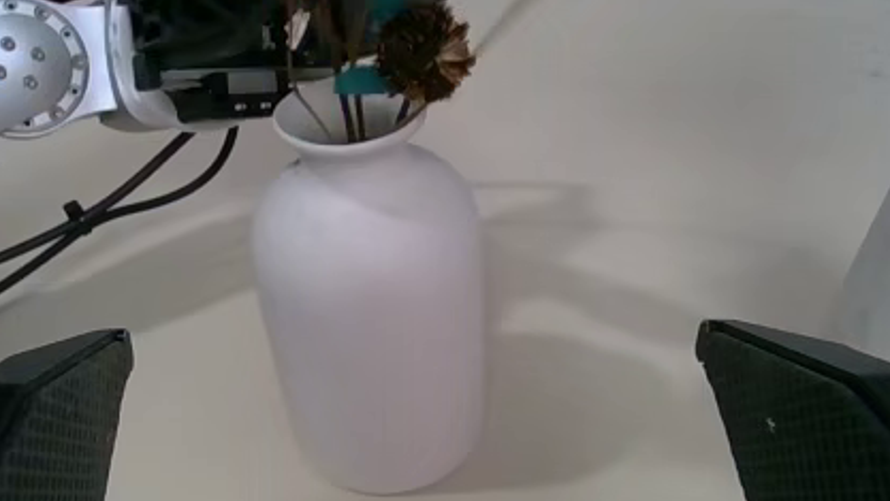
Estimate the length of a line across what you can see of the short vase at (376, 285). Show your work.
Physical size ≈ 7.5 cm
Endpoints: (257, 291), (485, 281)
Apparent size = √((485 − 257)² + (291 − 281)²) = 228 px
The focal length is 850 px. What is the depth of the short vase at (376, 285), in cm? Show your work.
Distance = focal length × physical size / apparent size = 850 × 7.5 / 228 = 28.0 cm
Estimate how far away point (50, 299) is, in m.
0.422
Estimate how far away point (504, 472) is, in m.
0.318
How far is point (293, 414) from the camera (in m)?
0.312
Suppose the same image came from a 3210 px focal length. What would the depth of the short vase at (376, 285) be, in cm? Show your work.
Distance = focal length × physical size / apparent size = 3210 × 7.5 / 228 = 105.6 cm
